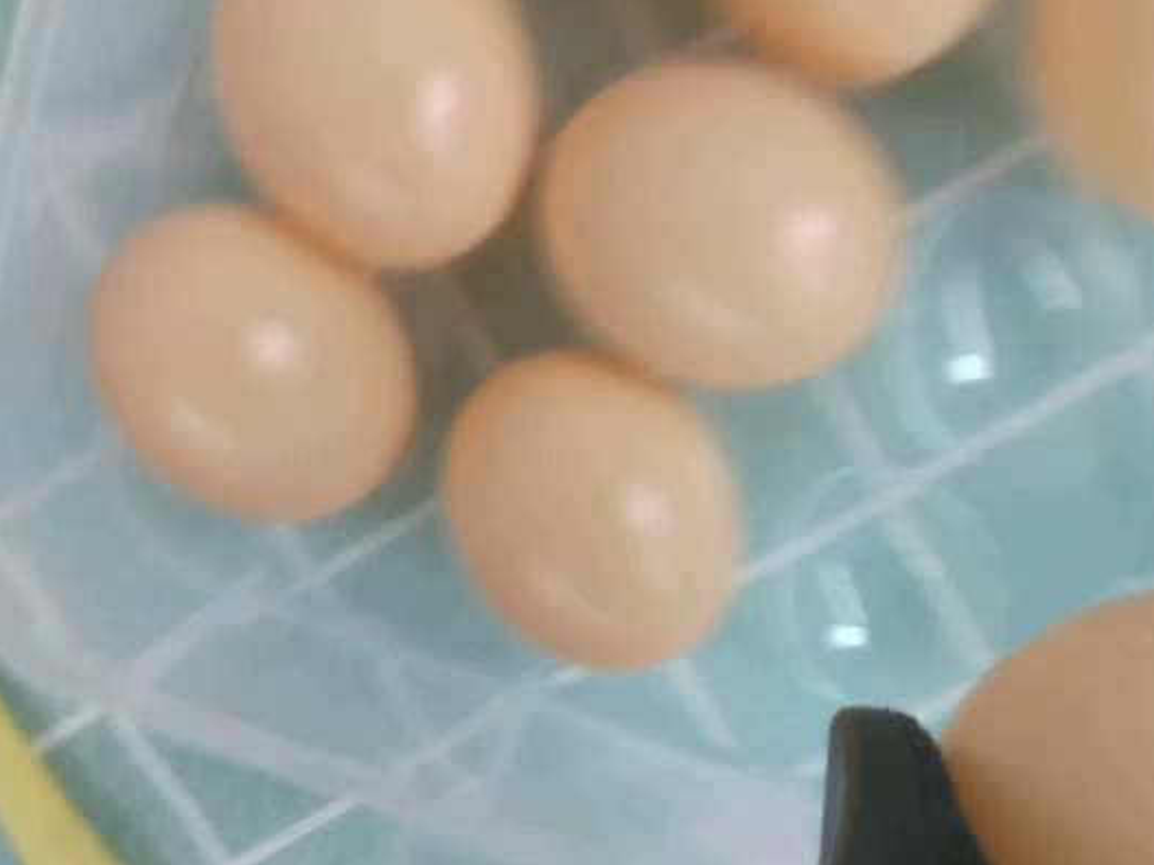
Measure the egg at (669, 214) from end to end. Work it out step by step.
Real size ≈ 5.2 cm
Endpoints: (542, 195), (901, 250)
Size in the image = sqrt((901 - 542)^2 + (250 - 195)^2) = 363 px
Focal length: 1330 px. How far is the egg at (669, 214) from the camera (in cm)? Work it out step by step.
Distance = focal length * real size / size in the image = 1330 * 5.2 / 363 = 19.1 cm
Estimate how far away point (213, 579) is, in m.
0.25
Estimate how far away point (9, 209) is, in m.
0.24
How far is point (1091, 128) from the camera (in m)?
0.19
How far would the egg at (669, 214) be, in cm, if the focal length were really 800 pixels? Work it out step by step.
Distance = focal length * real size / size in the image = 800 * 5.2 / 363 = 11.5 cm
